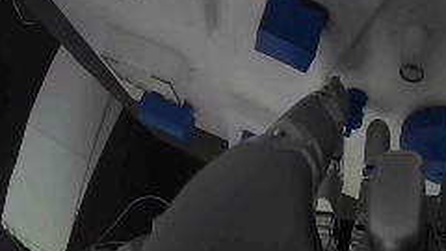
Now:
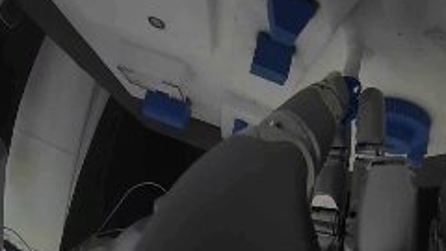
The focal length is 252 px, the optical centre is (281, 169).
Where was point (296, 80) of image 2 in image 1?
[324, 74]
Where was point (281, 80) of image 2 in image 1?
[304, 64]
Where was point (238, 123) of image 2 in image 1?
[245, 134]
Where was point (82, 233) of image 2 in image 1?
[90, 238]
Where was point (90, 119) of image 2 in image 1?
[104, 125]
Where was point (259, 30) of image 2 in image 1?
out of view
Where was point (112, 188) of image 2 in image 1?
[122, 196]
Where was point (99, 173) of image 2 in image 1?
[110, 180]
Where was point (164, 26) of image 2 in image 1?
out of view
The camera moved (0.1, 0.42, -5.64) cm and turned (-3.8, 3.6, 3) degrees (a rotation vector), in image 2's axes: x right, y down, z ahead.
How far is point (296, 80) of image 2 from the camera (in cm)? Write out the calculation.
Same point in image 1: (324, 74)
Lens distortion: too large to triangulate
Depth ≈ 17.4 cm
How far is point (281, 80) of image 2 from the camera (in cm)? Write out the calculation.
Same point in image 1: (304, 64)
Lens distortion: too large to triangulate
Depth ≈ 14.1 cm
